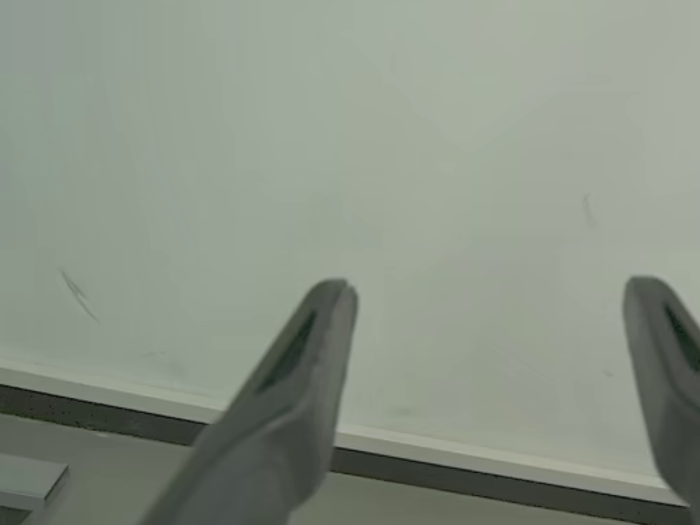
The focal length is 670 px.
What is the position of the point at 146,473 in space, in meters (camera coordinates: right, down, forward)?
(-0.212, 0.226, 0.764)

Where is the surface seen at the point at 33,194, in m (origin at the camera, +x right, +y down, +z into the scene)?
(-0.293, -0.064, 0.683)

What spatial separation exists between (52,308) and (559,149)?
536 mm

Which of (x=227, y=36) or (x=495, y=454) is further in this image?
(x=495, y=454)

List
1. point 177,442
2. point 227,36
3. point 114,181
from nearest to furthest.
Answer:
point 227,36 → point 114,181 → point 177,442

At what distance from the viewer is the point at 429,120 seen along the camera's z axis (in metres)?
0.574

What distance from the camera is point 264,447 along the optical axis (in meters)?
0.084

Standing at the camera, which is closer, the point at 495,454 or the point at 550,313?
the point at 550,313

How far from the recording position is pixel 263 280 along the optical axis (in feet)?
2.239

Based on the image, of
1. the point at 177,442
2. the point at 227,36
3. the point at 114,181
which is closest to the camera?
the point at 227,36

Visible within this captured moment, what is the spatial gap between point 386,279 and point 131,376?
0.308 meters

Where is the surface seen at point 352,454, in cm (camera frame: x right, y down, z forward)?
(0.5, 21.6, 76.7)

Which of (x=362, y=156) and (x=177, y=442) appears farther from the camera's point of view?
(x=177, y=442)

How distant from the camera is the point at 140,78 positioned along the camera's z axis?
1.995 feet

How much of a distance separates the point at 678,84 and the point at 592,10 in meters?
0.097

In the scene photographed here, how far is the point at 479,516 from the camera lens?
2.455 feet

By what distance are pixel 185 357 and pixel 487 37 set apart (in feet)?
1.486

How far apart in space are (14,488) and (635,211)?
23.73 inches

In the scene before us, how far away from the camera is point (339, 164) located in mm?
609

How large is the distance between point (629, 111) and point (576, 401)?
0.316 m

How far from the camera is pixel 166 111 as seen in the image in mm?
617

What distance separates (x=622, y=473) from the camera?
719 millimetres

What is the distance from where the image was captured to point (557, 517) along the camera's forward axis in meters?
0.753
